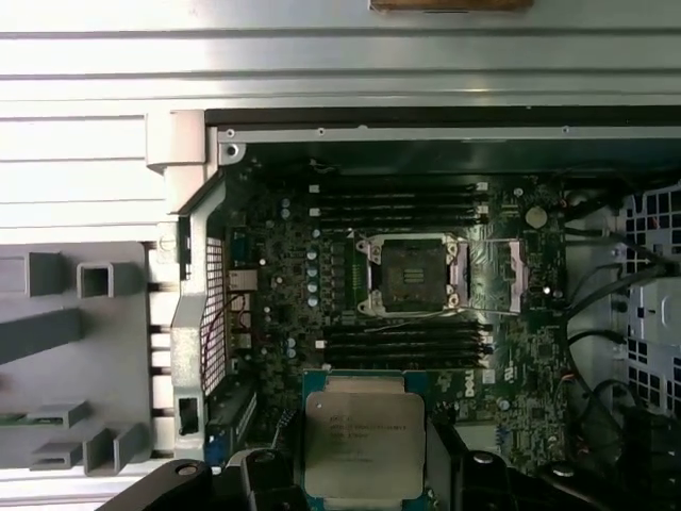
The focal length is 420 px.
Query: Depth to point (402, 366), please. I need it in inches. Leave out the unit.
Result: 15.1
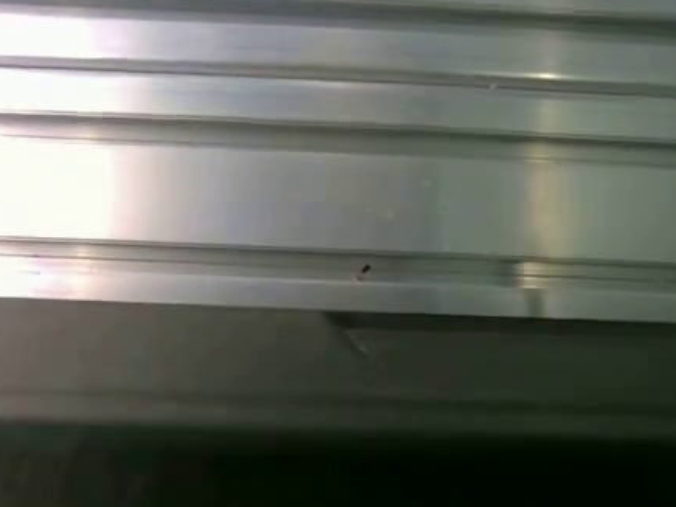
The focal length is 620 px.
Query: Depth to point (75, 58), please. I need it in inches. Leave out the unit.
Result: 7.4
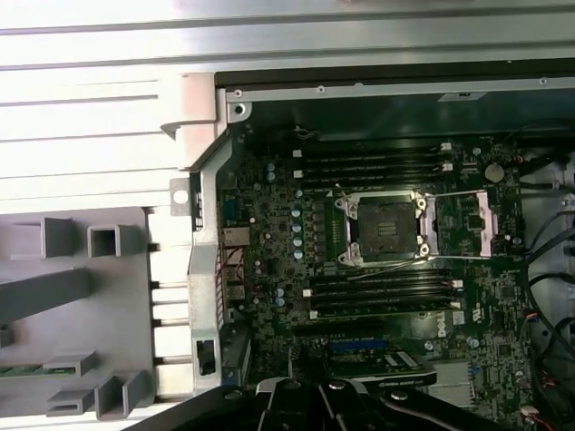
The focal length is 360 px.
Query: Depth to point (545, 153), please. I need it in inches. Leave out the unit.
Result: 15.2
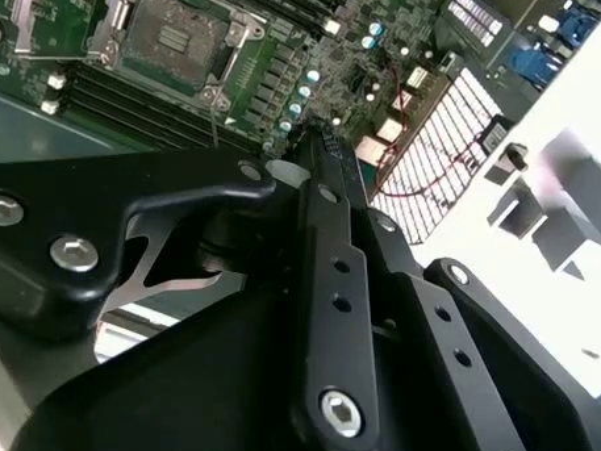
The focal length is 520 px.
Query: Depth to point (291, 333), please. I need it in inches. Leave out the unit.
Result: 3.1
